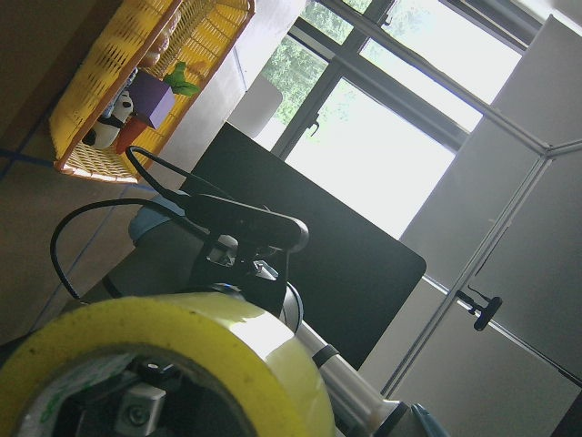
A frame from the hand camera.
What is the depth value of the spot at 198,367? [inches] 5.2 in
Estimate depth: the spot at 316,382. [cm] 17.6 cm
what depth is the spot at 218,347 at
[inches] 5.3 in
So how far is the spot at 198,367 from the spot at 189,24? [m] 0.717 m
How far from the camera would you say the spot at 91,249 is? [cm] 96.4 cm
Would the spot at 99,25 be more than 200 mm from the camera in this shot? yes
